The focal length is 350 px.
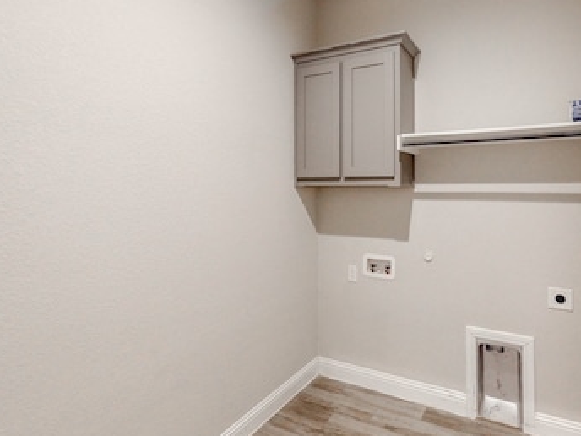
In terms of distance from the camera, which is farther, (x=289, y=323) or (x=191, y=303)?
(x=289, y=323)

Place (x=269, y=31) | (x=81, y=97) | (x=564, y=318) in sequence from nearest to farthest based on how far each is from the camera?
(x=81, y=97)
(x=564, y=318)
(x=269, y=31)

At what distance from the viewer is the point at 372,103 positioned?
1.94 metres

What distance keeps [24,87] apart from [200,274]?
98 centimetres

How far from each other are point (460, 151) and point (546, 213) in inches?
22.9

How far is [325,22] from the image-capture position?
7.95ft

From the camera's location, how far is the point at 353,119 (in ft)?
6.66

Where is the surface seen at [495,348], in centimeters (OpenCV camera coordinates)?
(125, 78, 197)

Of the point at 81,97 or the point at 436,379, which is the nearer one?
the point at 81,97

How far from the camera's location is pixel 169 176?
5.42 feet

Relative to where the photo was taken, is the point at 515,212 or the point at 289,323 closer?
the point at 515,212

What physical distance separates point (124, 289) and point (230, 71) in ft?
3.71

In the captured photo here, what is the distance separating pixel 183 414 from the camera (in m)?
1.80

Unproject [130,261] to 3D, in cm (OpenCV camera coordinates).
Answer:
(-59, 15, 156)

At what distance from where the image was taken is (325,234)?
254 cm

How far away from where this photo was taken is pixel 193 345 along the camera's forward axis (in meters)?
1.81

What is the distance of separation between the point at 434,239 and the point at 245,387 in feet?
4.47

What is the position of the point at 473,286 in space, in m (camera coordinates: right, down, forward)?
(1.11, 0.40, 1.94)

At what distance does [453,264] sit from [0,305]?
1978mm

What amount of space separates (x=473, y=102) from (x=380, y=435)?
196 cm

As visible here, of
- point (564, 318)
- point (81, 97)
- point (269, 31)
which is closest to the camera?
point (81, 97)

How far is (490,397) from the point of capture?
6.65ft

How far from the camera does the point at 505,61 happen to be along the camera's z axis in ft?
5.64
